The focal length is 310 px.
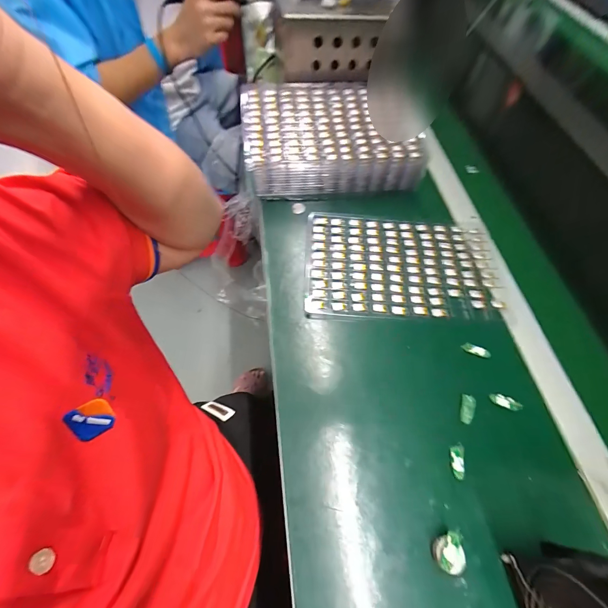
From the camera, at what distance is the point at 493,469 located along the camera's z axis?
0.306 meters

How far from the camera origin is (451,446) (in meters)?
0.314

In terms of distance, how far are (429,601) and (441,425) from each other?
0.473 ft

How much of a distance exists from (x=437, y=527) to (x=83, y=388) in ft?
1.045

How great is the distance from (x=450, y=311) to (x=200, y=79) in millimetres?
964

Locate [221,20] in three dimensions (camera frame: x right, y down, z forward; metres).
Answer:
(-0.155, -0.538, 0.588)

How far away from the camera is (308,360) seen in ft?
1.176

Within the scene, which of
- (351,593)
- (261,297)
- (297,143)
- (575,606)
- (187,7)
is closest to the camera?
(575,606)

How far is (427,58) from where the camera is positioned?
533 mm

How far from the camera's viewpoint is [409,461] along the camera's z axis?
307 millimetres

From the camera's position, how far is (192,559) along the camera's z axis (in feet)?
0.908

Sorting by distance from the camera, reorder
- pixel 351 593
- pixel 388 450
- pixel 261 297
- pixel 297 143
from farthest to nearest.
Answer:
pixel 261 297
pixel 297 143
pixel 388 450
pixel 351 593

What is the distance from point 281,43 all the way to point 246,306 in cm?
68.5

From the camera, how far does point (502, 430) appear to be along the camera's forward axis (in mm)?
326

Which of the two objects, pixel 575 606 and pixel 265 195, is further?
pixel 265 195

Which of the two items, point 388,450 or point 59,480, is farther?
point 388,450

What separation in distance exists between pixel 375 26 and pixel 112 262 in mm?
536

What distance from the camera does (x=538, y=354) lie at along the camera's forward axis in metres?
0.374

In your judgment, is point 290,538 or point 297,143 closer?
point 290,538

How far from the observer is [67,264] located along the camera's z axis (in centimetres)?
21.7

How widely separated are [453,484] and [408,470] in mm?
45

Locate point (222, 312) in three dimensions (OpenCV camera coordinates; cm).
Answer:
(-27.4, 2.9, 104.1)

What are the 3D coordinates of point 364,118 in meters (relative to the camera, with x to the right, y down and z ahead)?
(0.093, -0.281, 0.467)
